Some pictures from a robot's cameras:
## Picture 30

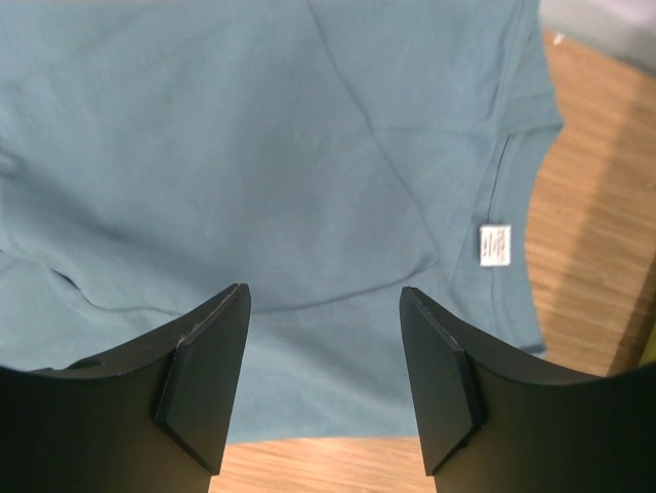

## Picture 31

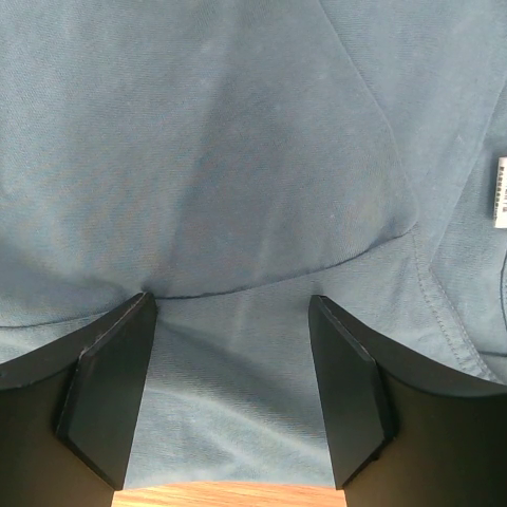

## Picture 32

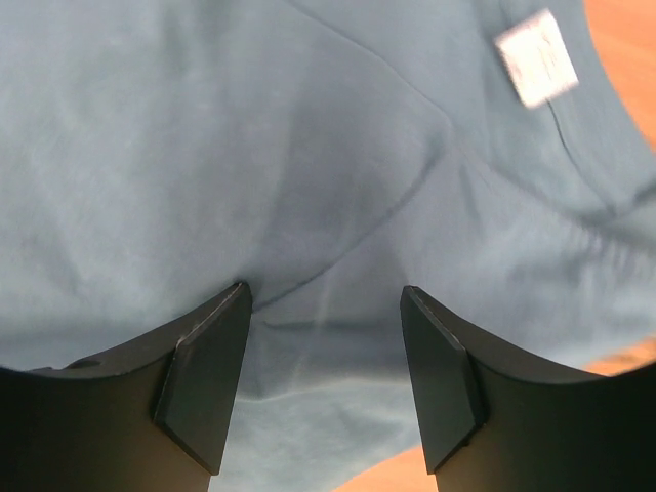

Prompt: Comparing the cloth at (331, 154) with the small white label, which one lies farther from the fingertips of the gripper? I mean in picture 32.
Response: the small white label

